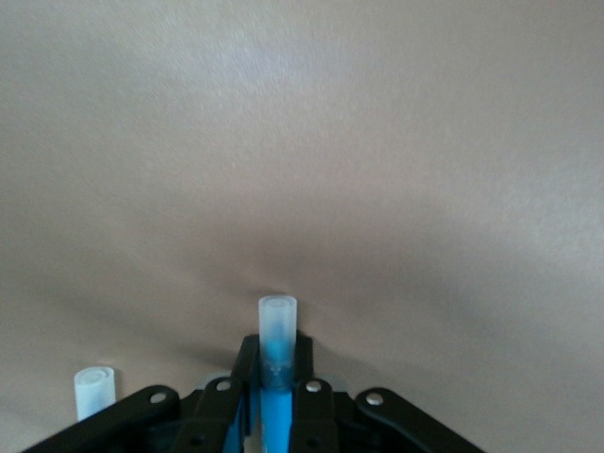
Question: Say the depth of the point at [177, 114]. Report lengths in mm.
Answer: 142 millimetres.

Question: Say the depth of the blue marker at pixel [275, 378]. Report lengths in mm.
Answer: 141 millimetres.

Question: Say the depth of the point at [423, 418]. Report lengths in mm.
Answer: 101 millimetres.

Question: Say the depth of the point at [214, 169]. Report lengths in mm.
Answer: 146 millimetres.

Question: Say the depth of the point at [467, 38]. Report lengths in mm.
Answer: 134 millimetres.

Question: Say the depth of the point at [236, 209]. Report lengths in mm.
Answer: 148 millimetres.

